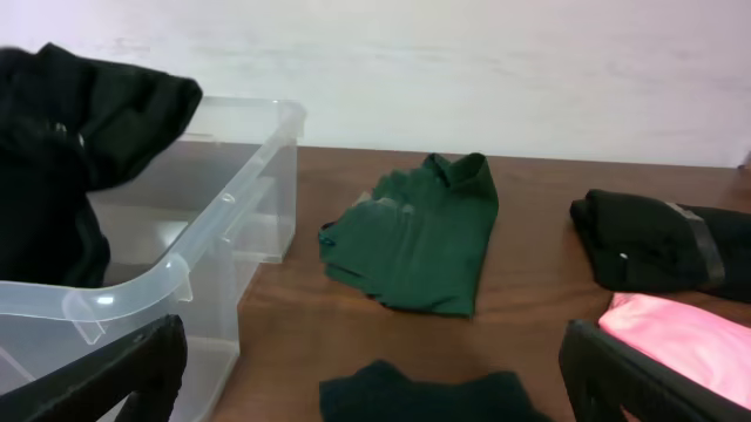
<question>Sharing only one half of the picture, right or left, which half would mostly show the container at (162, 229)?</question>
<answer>left</answer>
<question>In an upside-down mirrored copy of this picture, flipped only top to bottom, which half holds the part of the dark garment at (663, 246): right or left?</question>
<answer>right</answer>
